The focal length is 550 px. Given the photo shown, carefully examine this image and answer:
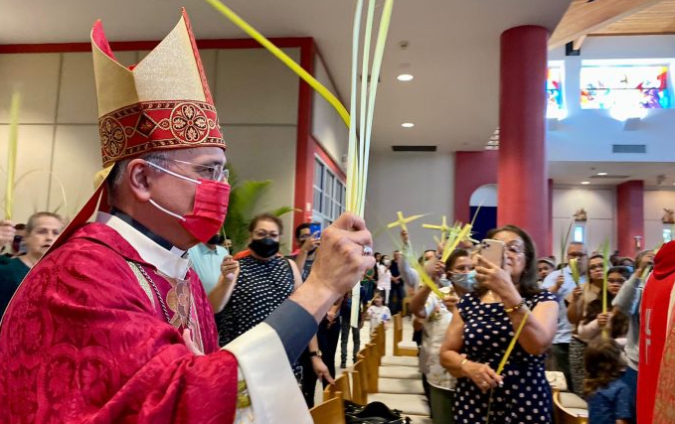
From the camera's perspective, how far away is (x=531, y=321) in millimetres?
1977

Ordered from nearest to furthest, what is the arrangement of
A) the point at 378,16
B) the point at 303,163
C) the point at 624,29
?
the point at 378,16
the point at 303,163
the point at 624,29

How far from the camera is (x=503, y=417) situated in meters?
2.06

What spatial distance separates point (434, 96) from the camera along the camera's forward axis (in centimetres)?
976

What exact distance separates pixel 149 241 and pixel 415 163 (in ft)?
46.1

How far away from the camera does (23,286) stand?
37.1 inches

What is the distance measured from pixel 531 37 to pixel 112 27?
510 centimetres

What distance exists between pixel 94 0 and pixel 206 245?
4238 millimetres

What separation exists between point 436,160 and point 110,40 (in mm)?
9476

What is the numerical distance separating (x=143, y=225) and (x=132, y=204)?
49 millimetres

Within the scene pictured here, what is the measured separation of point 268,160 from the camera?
23.8ft

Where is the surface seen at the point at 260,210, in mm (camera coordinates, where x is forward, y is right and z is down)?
(7110, -997, -26)

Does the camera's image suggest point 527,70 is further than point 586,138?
No

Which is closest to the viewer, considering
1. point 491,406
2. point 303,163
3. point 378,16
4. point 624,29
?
point 491,406

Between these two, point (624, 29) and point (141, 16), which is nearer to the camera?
point (141, 16)

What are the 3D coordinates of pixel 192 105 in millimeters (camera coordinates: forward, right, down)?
(1147, -305, -224)

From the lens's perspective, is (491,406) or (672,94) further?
(672,94)

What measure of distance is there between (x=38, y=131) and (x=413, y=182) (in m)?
9.59

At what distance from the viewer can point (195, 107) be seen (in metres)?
1.15

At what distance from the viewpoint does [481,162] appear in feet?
47.4

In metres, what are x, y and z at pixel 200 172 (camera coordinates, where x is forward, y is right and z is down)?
(1.13, -0.28, -0.08)

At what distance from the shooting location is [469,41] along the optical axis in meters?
7.18

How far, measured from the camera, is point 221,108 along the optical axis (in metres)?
7.35
